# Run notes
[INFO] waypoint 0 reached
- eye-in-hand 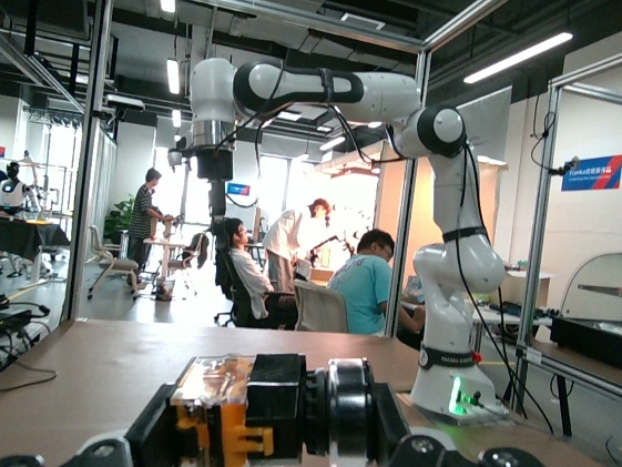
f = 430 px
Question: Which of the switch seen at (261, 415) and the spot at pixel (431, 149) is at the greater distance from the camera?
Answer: the spot at pixel (431, 149)

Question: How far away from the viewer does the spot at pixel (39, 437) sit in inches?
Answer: about 27.8 in

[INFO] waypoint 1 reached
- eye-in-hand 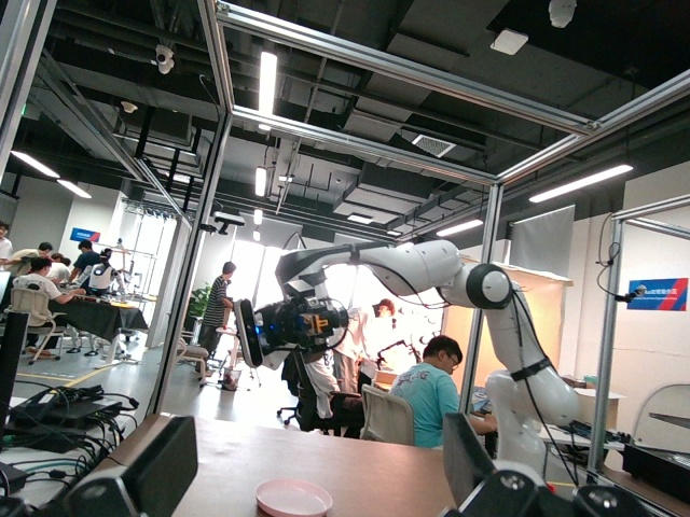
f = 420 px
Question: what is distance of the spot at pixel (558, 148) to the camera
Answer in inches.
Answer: about 58.2 in

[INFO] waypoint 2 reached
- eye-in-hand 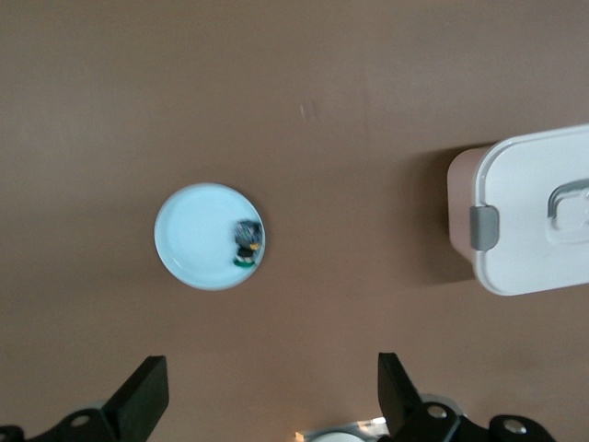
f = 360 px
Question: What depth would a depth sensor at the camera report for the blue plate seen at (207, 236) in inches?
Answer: about 24.6 in

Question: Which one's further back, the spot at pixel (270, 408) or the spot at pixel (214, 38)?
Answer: the spot at pixel (270, 408)

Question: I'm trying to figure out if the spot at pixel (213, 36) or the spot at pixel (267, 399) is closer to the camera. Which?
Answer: the spot at pixel (213, 36)

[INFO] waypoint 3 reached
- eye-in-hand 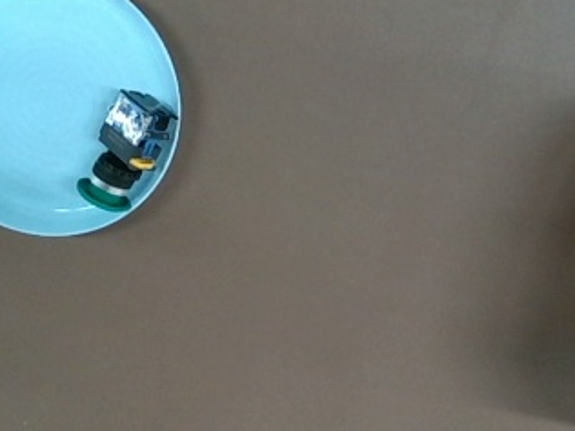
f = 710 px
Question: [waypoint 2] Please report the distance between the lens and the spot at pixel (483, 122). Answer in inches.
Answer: about 24.4 in

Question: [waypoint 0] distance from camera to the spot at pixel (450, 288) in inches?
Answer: about 40.3 in

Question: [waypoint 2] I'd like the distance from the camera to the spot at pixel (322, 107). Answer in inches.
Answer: about 23.3 in

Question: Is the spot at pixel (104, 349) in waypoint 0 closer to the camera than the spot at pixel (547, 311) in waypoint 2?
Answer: no

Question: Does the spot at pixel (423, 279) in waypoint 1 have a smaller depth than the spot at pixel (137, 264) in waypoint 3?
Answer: no

